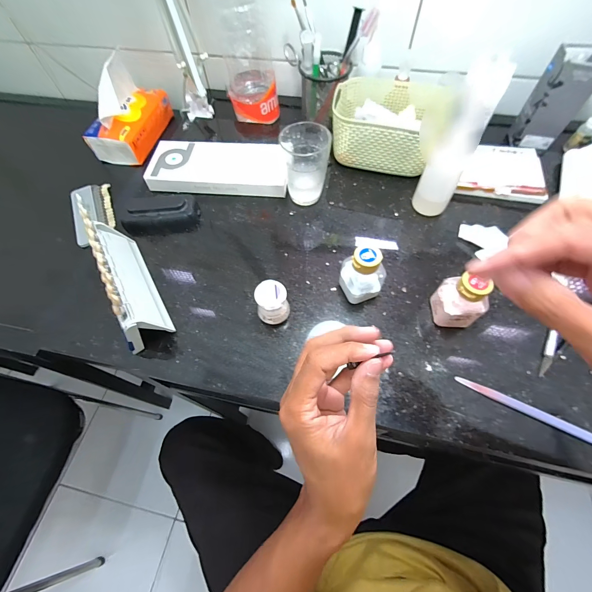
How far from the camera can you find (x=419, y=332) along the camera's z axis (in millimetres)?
348

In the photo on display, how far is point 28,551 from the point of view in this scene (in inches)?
33.10

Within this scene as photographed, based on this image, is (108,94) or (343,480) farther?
(108,94)

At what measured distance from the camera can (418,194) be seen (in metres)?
0.417

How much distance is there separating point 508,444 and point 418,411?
88mm

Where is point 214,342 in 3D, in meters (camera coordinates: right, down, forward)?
(-0.096, 0.054, 0.349)

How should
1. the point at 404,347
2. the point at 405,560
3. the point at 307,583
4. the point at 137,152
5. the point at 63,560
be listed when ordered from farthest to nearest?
the point at 63,560 → the point at 137,152 → the point at 405,560 → the point at 404,347 → the point at 307,583

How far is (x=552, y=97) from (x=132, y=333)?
2.167ft

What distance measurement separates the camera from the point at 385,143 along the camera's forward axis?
1.406 feet

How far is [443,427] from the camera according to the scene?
0.298m

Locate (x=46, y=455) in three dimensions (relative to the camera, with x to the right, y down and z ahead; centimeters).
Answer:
(-50.0, 32.1, 59.2)

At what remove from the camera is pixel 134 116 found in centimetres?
58.6

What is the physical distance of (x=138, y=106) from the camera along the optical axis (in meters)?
0.594

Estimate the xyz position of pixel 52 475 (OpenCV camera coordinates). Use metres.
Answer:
(-0.485, 0.358, 0.587)

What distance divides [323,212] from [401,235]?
117mm

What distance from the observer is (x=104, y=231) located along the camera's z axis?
0.380 m

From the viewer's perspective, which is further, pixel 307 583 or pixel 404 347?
pixel 404 347

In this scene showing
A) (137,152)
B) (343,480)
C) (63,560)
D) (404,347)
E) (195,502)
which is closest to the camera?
(343,480)

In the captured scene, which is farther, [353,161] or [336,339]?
[353,161]

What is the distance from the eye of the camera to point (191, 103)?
22.32 inches

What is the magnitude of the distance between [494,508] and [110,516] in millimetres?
1151

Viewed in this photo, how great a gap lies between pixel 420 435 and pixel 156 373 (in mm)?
292

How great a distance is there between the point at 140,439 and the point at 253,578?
91.9 centimetres
